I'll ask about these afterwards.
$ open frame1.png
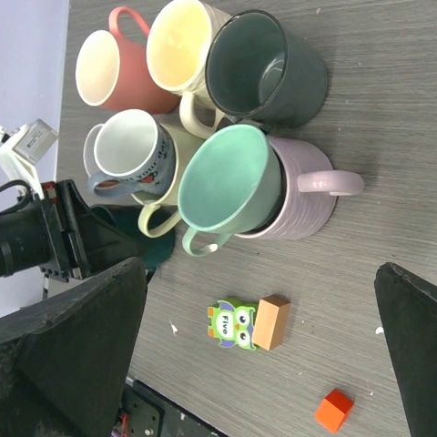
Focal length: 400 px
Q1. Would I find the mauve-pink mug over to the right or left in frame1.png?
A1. Right.

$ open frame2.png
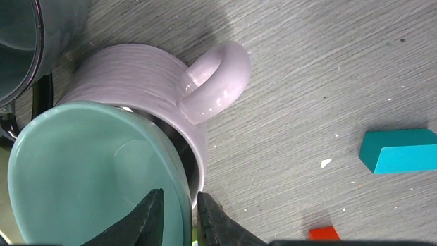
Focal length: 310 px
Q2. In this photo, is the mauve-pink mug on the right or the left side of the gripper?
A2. Left.

